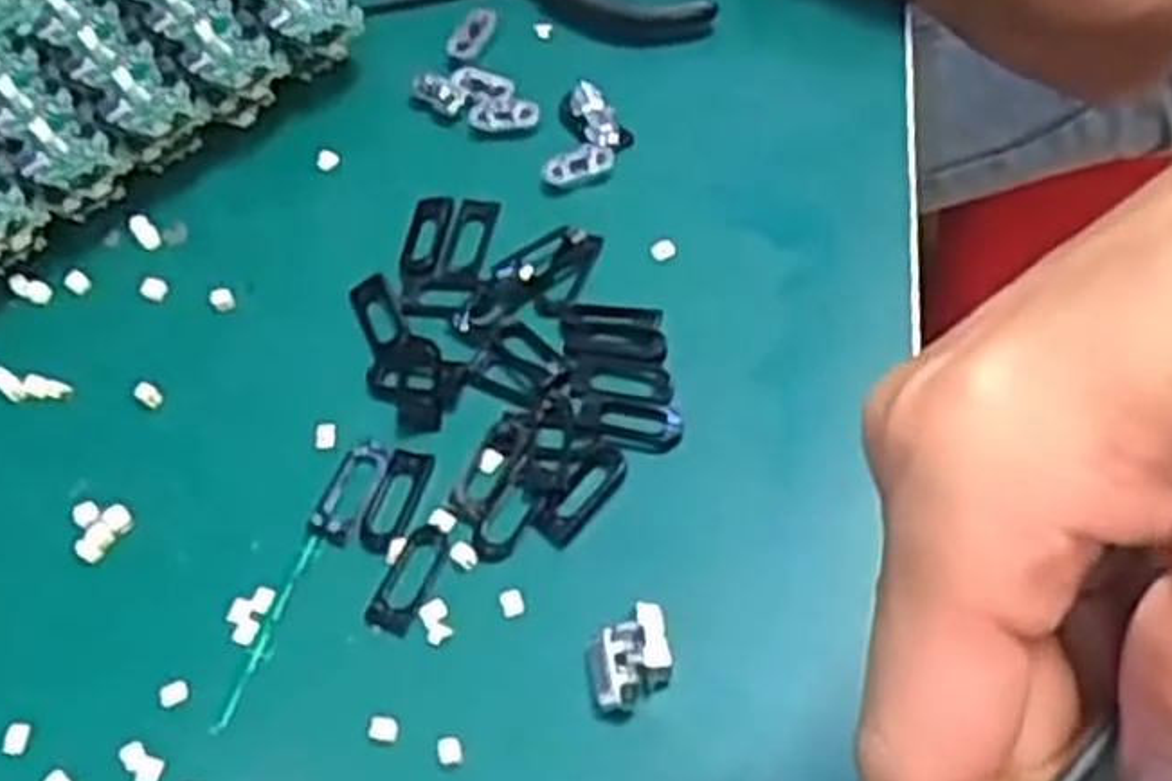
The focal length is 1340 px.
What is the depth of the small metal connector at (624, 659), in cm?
31.9
